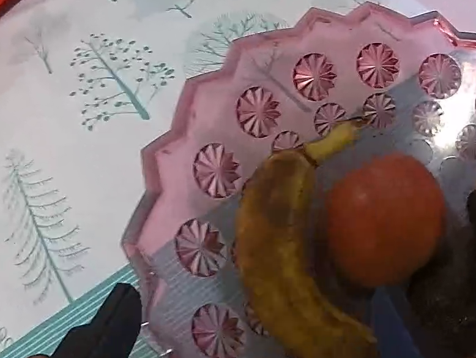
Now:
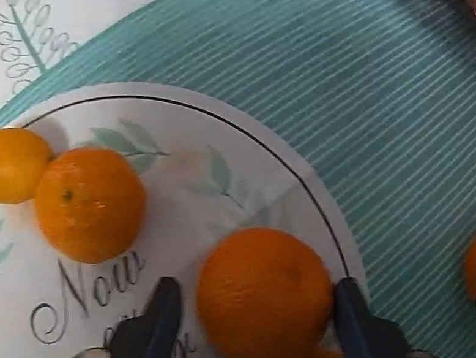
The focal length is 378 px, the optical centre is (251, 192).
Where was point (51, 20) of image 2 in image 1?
out of view
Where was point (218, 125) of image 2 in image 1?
out of view
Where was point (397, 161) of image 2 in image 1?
out of view
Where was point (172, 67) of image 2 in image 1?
out of view
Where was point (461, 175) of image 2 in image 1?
out of view
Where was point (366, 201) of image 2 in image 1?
out of view
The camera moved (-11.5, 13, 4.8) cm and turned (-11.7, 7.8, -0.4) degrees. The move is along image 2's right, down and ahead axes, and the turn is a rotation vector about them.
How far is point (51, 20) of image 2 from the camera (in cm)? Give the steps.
Same point in image 1: out of view, so can't triangulate
Depth by eye ≈ 15.8 cm
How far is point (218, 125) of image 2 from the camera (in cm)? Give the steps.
Same point in image 1: out of view, so can't triangulate
Depth by eye ≈ 15.1 cm
